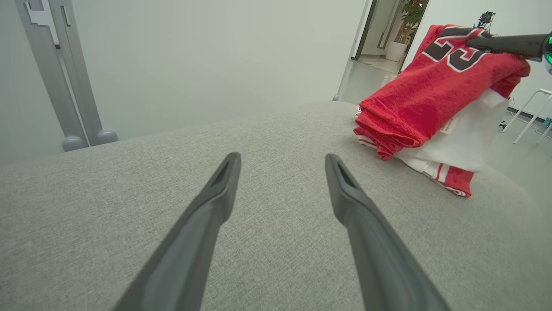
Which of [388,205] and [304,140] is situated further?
[304,140]

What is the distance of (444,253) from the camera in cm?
19.8

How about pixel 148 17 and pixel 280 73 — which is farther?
pixel 280 73

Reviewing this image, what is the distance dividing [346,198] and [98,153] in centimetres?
29.3

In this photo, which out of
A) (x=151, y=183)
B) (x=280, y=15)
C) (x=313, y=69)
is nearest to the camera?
(x=151, y=183)

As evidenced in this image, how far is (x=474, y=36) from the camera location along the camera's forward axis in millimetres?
262

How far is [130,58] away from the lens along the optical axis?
46.6 centimetres

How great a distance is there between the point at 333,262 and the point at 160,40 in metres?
0.563

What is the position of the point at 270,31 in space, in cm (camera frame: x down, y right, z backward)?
(-36.3, -1.6, -66.1)

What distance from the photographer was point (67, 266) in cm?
13.2

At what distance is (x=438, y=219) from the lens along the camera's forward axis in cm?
23.8

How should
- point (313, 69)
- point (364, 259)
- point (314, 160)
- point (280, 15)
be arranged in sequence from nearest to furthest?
point (364, 259) < point (314, 160) < point (280, 15) < point (313, 69)

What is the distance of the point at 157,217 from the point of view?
0.577 feet

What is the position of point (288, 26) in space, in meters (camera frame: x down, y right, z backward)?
(-0.399, 0.042, -0.694)

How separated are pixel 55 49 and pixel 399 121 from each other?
0.621 m

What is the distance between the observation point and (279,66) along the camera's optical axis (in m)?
0.750

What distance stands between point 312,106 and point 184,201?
40.6cm

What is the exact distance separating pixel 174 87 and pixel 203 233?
0.580 m

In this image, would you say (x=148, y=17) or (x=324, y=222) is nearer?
(x=324, y=222)

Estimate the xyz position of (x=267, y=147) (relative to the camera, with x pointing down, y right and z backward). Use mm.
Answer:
(1, -12, -303)

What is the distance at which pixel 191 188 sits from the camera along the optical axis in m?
0.210

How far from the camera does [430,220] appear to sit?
23.2cm

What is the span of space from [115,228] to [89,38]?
44.7cm
